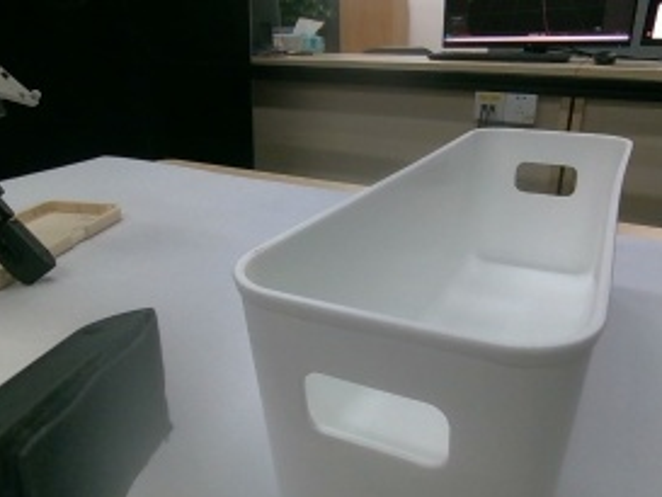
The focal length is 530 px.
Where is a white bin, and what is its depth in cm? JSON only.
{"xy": [425, 299], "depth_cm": 31.5}
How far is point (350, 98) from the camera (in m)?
1.657
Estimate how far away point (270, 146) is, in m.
1.859
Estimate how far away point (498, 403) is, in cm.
11.9
